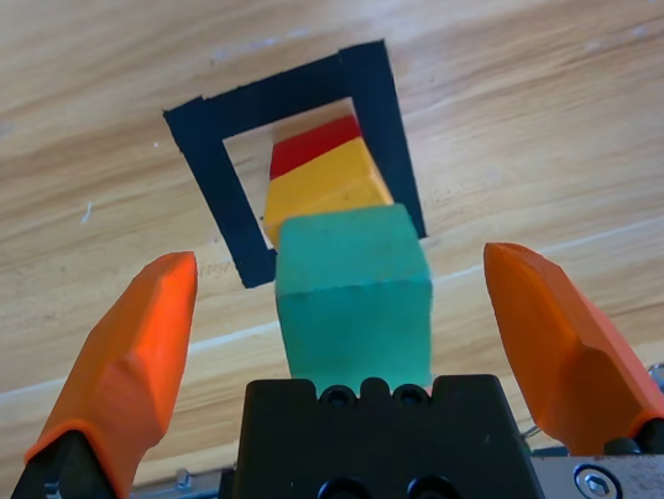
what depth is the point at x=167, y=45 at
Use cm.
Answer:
19.9
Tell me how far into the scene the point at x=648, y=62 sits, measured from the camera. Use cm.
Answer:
21.8
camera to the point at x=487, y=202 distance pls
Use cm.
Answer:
25.0
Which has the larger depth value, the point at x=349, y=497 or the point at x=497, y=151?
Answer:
point at x=497, y=151
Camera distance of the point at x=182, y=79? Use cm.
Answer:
20.7
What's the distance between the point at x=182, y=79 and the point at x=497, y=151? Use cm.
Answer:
15.0
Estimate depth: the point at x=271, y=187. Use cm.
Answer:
18.4
